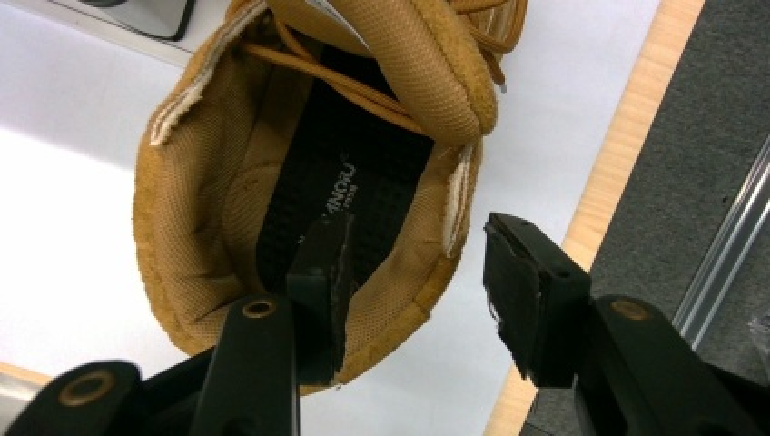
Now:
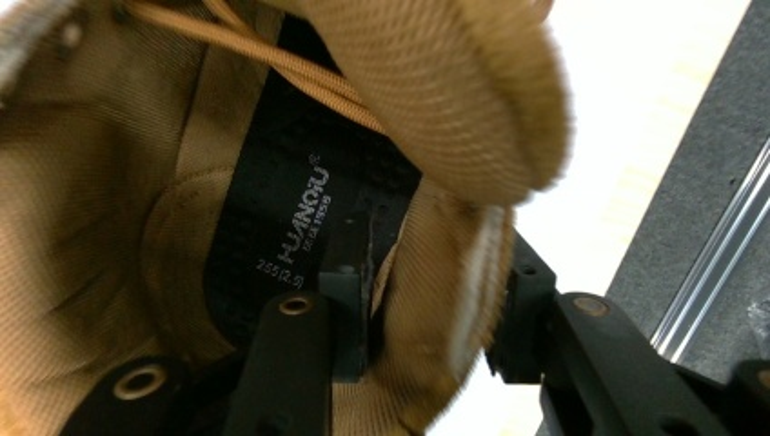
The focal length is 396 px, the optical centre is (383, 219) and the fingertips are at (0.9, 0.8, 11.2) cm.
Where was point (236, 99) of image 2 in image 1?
[287, 111]
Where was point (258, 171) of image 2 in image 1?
[301, 167]
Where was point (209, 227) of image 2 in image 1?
[263, 209]
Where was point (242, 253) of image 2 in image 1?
[286, 231]
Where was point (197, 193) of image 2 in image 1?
[257, 181]
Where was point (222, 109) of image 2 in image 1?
[277, 118]
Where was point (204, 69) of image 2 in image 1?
[268, 89]
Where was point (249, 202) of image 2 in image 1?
[293, 191]
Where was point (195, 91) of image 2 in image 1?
[261, 104]
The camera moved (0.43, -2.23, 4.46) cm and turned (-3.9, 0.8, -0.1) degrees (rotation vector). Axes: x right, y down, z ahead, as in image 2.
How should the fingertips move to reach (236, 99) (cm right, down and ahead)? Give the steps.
In image 1: (287, 111)
Lens distortion: small
With the camera's turn undone = (287, 111) rotated by (3.9, -0.8, 0.1) degrees = (279, 81)
Shift in x = 279 - 236 = 43 px
Pixels from centre = 279 - 383 = -104 px
Depth = (focal length × move right - pixels from centre × move ahead) / shift = (396 × 0.43 - (-104) × 4.46) / 43 = (170.28 - (-463.84)) / 43 = 634.12 / 43 = 14.7 cm
Right of the camera = (x - centre x) × depth / focal length = (236 - 383) × 14.7 / 396 = -5.5 cm
Down from the camera = (y - centre y) × depth / focal length = (99 - 219) × 14.7 / 396 = -4.5 cm
From the fingertips = (right, down, depth) - fingertips = (-5.5, -4.5, 14.7) - (0.9, 0.8, 11.2) = (-6.4, -5.3, 3.5) cm
Between the fingers? no
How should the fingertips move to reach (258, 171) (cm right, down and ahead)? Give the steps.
In image 1: (301, 167)
Lens distortion: small
With the camera's turn undone = (301, 167) rotated by (3.9, -0.8, 0.1) degrees = (294, 139)
Shift in x = 294 - 258 = 36 px
Pixels from centre = 294 - 383 = -89 px
Depth = (focal length × move right - pixels from centre × move ahead) / shift = (396 × 0.43 - (-89) × 4.46) / 36 = (170.28 - (-396.94)) / 36 = 567.22 / 36 = 15.8 cm
Right of the camera = (x - centre x) × depth / focal length = (258 - 383) × 15.8 / 396 = -5.0 cm
Down from the camera = (y - centre y) × depth / focal length = (171 - 219) × 15.8 / 396 = -1.9 cm
From the fingertips = (right, down, depth) - fingertips = (-5.0, -1.9, 15.8) - (0.9, 0.8, 11.2) = (-5.9, -2.7, 4.6) cm
Between the fingers? no
